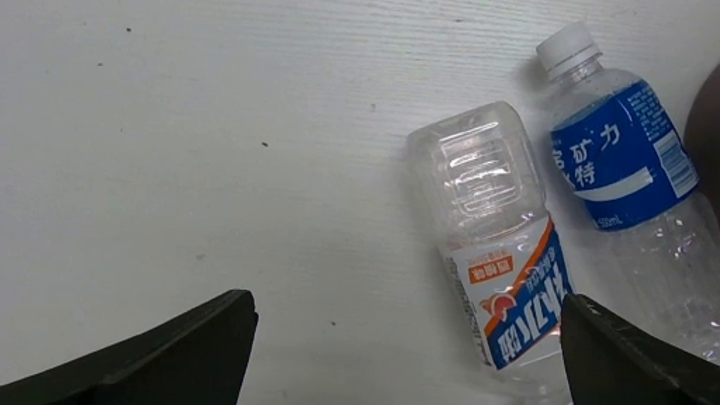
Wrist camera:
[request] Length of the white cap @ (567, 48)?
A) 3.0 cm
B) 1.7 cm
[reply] A) 3.0 cm
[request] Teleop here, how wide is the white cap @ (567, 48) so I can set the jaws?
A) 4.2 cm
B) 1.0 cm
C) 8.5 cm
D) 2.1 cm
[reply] D) 2.1 cm
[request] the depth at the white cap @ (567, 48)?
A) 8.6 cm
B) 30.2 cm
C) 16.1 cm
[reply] B) 30.2 cm
